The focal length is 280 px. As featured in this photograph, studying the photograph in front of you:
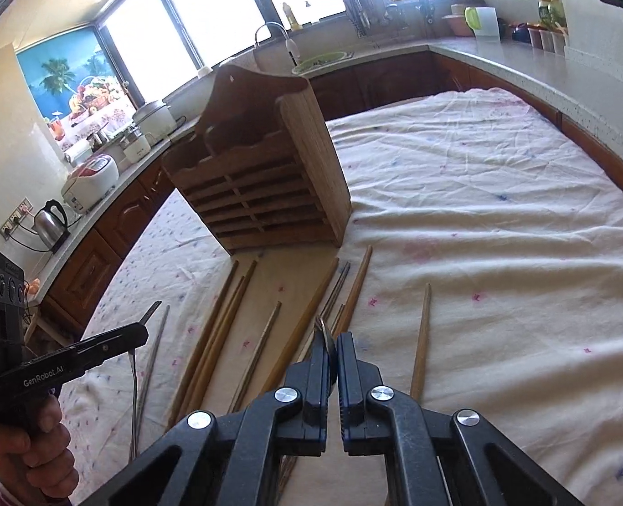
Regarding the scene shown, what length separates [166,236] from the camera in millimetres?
446

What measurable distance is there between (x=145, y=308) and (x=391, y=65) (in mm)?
1234

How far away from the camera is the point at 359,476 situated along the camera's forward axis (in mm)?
116

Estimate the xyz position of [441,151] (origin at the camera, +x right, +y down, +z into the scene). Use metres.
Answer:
(0.156, -0.126, 0.301)

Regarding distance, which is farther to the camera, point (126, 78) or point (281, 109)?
point (126, 78)

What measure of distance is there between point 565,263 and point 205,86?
215.0 cm

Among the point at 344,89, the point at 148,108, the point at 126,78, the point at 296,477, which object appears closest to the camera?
the point at 296,477

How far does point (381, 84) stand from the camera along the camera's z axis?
41.38 inches

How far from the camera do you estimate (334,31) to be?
1288mm

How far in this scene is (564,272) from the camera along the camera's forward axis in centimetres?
13.9

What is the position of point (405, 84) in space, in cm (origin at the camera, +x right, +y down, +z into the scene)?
(39.8, -75.2, 102.6)

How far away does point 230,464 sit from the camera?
0.153 feet

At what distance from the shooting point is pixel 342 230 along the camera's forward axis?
0.853 ft

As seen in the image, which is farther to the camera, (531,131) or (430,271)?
(531,131)

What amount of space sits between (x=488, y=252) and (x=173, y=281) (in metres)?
0.346

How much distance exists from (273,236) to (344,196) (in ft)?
0.262

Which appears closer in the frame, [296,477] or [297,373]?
[297,373]

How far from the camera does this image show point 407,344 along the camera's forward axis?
16.4 centimetres

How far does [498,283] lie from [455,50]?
0.853 m

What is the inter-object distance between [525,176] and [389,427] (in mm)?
281

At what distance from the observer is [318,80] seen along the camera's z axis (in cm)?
109.4

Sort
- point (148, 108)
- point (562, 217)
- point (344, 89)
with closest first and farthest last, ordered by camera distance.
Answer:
point (562, 217)
point (344, 89)
point (148, 108)

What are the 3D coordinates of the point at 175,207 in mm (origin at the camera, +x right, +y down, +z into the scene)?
(-288, -99, 539)
